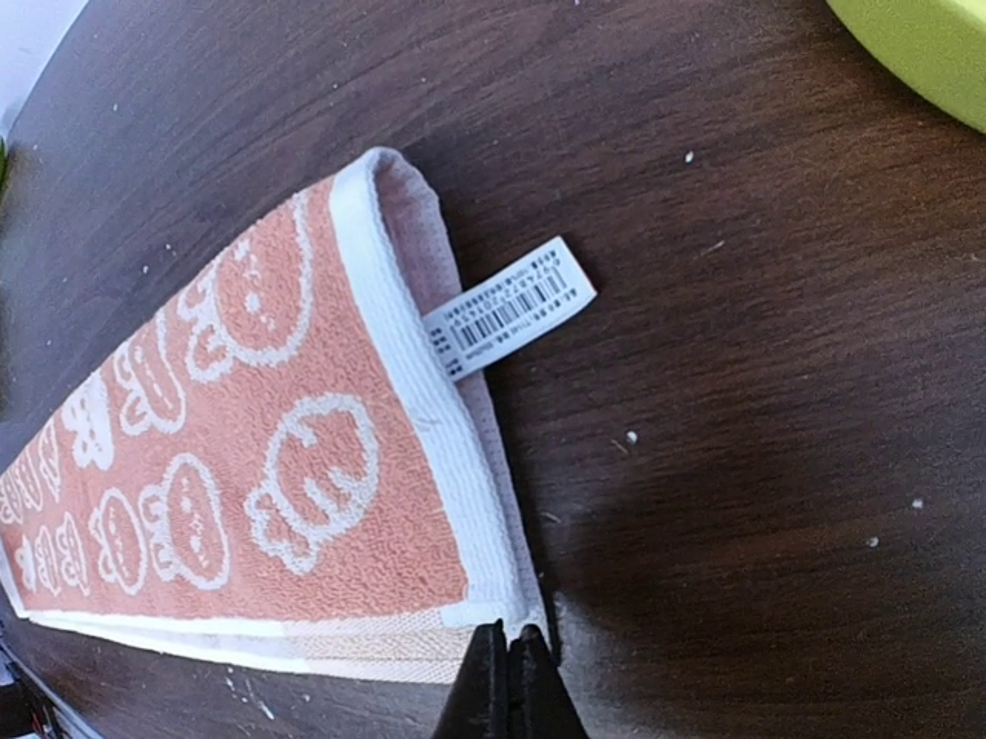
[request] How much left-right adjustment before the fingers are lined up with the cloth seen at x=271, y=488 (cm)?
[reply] left 6.5 centimetres
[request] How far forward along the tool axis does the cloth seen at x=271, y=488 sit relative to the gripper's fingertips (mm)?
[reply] ~46 millimetres
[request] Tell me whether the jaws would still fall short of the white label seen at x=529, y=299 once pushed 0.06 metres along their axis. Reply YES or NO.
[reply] NO
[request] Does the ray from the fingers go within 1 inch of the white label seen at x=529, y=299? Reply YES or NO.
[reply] NO
